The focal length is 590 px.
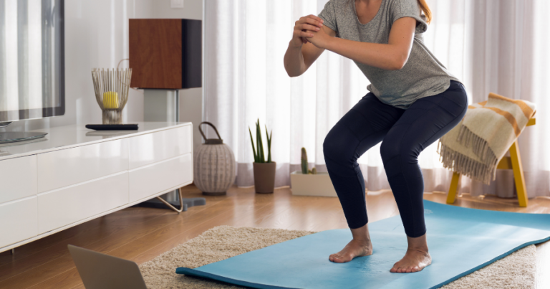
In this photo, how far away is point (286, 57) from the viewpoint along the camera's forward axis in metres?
2.05

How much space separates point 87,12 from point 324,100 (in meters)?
1.54

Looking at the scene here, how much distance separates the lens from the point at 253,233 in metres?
2.61

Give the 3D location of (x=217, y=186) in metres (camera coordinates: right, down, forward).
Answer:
(-0.35, 0.25, 3.64)

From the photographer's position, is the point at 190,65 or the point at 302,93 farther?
the point at 302,93

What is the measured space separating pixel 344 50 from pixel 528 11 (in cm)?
220

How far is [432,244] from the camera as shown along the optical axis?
2306 millimetres

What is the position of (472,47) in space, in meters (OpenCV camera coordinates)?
(1.23, -0.60, 3.60)

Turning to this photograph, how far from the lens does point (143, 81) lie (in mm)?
3237

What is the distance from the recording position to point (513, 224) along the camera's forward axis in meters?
2.76

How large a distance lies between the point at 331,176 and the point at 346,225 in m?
0.82

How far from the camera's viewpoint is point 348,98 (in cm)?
382

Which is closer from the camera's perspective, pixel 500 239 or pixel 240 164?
pixel 500 239

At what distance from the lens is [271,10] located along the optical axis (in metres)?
3.91

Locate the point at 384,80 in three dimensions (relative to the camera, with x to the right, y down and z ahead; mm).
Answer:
(381, -222, 2039)

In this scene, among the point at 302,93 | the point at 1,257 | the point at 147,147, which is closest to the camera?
the point at 1,257

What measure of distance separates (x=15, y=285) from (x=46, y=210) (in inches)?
10.4

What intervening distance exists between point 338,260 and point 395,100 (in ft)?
1.97

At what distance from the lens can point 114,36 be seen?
361 cm

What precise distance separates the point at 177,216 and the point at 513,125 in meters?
1.88

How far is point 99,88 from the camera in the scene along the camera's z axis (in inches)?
116

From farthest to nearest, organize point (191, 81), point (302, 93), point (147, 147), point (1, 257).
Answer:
point (302, 93)
point (191, 81)
point (147, 147)
point (1, 257)
